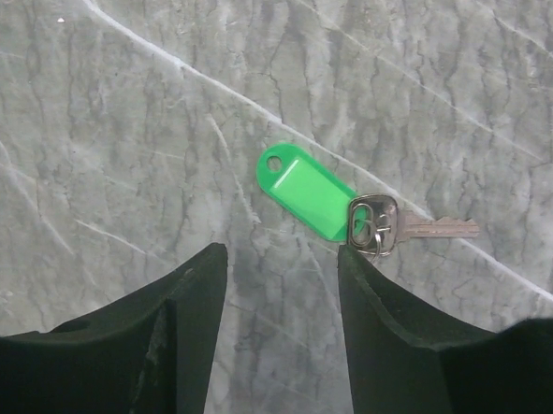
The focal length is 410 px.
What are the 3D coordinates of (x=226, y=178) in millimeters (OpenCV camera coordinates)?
(-20, -11, 163)

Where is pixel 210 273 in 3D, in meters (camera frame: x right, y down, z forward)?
(-0.020, 0.020, 0.121)

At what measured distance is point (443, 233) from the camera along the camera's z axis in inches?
6.32

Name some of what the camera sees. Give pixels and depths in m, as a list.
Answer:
- green key (307, 192): 0.159 m

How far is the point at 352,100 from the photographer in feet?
0.503

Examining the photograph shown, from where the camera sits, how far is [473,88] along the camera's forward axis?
149mm

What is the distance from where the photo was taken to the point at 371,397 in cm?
8.1

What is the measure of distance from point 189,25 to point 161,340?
0.119m

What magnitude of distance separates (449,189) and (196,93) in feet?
0.347

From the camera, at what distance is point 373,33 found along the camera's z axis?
148 mm

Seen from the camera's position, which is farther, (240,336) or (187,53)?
(240,336)

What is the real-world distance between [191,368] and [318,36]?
12.0 cm

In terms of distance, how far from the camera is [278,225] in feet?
0.543

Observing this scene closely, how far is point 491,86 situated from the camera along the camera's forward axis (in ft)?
0.486

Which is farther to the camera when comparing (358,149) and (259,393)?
(259,393)

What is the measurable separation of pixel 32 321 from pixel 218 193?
103 mm

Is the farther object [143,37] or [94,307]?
[94,307]

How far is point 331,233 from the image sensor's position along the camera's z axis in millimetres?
162
